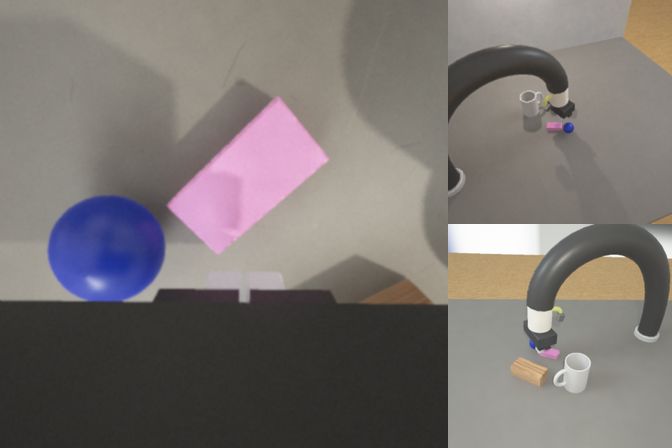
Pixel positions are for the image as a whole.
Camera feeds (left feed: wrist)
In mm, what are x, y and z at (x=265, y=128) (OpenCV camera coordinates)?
(15, -34, 109)

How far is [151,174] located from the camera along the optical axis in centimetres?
13.5

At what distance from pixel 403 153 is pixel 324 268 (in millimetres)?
62

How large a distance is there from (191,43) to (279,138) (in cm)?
5.0

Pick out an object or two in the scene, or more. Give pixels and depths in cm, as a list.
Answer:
- ball (106, 248): 10.4 cm
- block (248, 177): 11.5 cm

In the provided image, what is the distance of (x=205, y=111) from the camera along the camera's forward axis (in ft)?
0.408

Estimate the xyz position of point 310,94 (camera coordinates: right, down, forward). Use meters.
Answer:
(0.035, -0.052, 0.119)

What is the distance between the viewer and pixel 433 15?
0.108 meters

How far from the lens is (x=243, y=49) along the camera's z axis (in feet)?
0.381

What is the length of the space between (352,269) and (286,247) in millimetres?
35

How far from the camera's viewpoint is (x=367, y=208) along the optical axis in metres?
0.133

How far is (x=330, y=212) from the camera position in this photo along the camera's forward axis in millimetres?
135

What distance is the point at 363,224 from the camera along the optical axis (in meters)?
0.136

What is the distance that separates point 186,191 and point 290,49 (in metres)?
0.067

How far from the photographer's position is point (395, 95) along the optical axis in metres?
0.117
